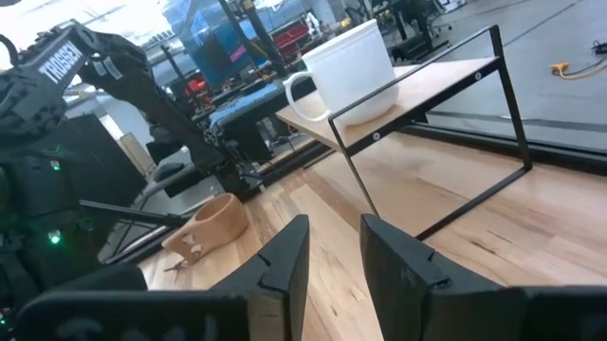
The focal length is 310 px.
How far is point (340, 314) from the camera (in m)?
0.316
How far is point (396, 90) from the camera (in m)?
0.331
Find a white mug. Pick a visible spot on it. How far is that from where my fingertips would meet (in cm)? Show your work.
Where the fingertips would meet: at (334, 223), depth: about 10.9 cm
White mug: at (348, 64), depth: about 30.4 cm
Ahead = object depth - fingertip depth = 30.4 - 10.9 = 19.5 cm
Right of the fingertips: about 3.3 cm
Down from the fingertips: about -12.4 cm
Straight-line distance = sqrt(ahead^2 + right^2 + down^2) = sqrt(19.5^2 + 3.3^2 + (-12.4)^2) = 23.3 cm
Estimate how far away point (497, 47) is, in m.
0.329
